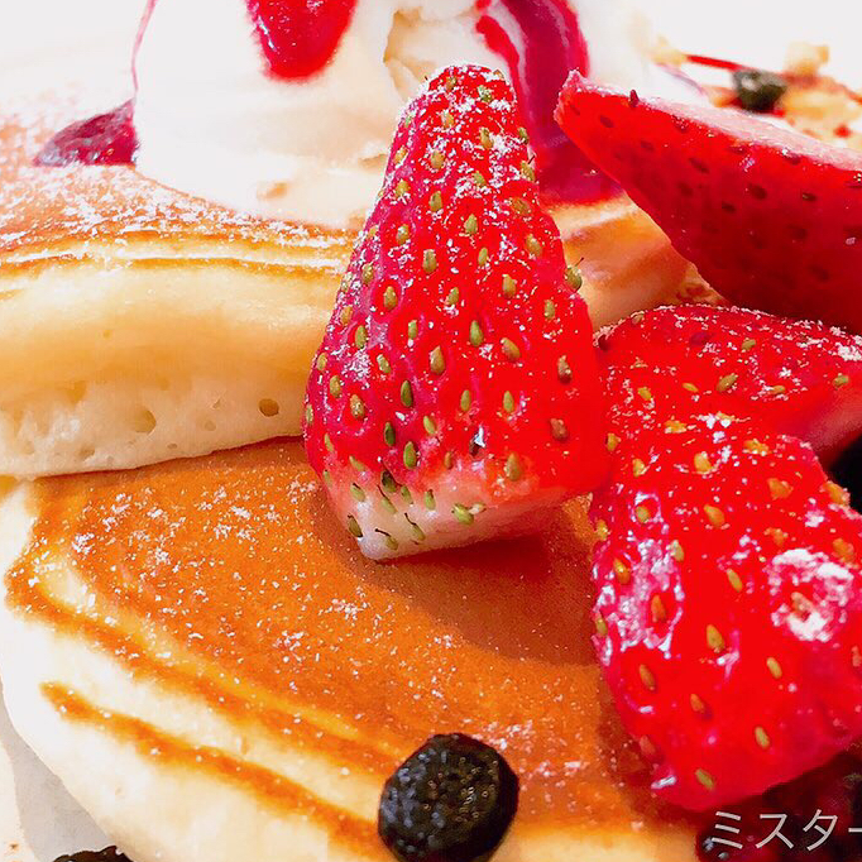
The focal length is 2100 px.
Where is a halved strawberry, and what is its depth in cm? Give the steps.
Position in the image: (455, 339)
Opposite edges: (440, 545), (475, 67)
Size in pixels = √((475 - 440)² + (545 - 67)²) = 479 px
Real size ≈ 3.5 cm
Distance from the camera = focal length · real size / size in pixels = 2100 · 3.5 / 479 = 15.3 cm
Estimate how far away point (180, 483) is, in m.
0.176
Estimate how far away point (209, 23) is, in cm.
19.4
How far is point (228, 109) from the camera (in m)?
0.193
